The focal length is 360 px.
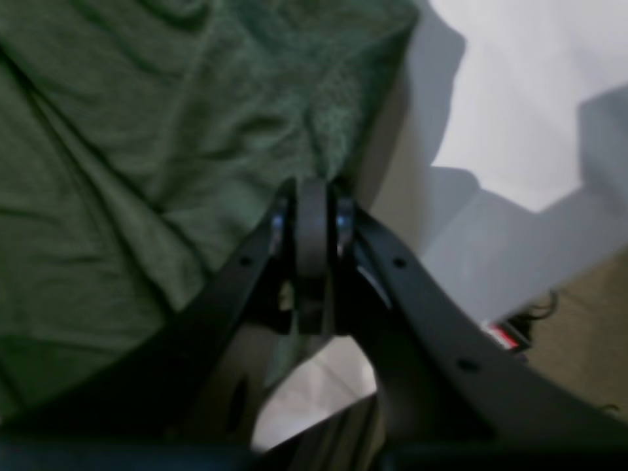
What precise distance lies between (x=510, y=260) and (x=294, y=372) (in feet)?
0.475

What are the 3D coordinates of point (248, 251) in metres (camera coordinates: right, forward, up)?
(-0.015, 0.085, -0.004)

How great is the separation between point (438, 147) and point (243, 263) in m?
0.108

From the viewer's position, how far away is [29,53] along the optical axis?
0.202 m

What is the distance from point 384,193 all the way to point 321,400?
0.141 meters

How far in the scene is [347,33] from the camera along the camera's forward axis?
0.146 metres

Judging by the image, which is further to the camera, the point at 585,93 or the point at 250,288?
the point at 585,93

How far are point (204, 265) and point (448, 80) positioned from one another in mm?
158

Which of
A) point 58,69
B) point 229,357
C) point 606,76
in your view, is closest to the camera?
point 229,357

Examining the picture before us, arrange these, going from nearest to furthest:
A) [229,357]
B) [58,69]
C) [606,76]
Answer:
[229,357] < [606,76] < [58,69]

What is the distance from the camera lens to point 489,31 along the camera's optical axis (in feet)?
0.432

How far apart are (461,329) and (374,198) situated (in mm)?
111

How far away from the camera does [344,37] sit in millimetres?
146

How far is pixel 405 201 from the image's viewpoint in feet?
0.543

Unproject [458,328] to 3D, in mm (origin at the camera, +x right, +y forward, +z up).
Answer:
(26, 63, -16)

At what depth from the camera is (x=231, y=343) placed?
0.063 metres

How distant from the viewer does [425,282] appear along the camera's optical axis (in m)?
0.075

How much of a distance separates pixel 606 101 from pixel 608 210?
4.1 cm

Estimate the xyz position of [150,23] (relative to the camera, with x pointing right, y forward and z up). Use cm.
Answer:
(-8.2, 18.1, 10.7)

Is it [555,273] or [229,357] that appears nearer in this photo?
[229,357]

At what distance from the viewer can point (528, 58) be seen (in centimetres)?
13.0

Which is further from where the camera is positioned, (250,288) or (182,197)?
(182,197)

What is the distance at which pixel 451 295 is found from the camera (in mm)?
172
